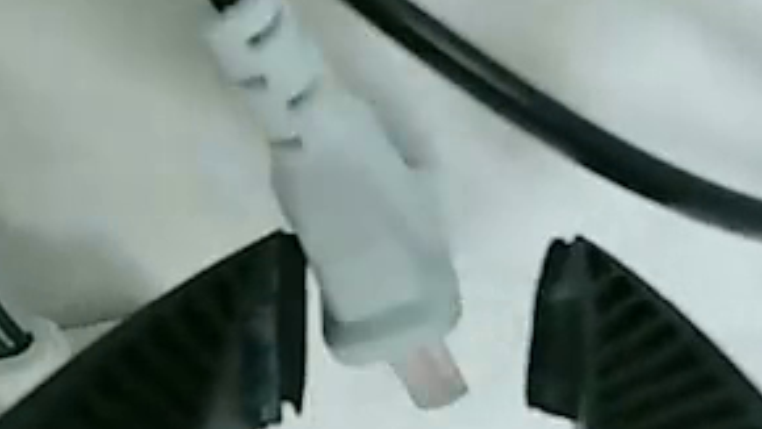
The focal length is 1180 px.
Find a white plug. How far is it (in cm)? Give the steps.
Position in the image: (361, 211)
Edges: (286, 218), (416, 167)
Apparent size = sqrt((416 - 286)**2 + (218 - 167)**2) = 140 px
Actual size ~ 1.5 cm
Depth = focal length * actual size / apparent size = 1180 * 1.5 / 140 = 12.6 cm
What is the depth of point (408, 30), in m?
0.114
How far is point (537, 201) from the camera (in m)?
0.134
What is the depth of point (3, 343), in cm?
14.5
